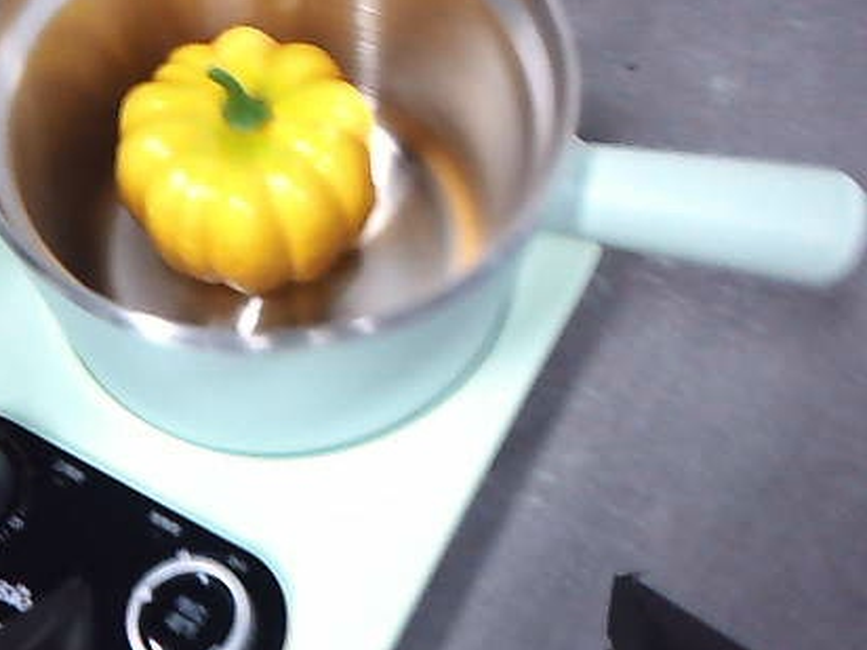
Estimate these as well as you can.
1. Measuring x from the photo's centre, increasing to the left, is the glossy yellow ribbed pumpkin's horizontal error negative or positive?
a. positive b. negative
a. positive
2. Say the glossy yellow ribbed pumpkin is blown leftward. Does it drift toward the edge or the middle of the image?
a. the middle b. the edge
b. the edge
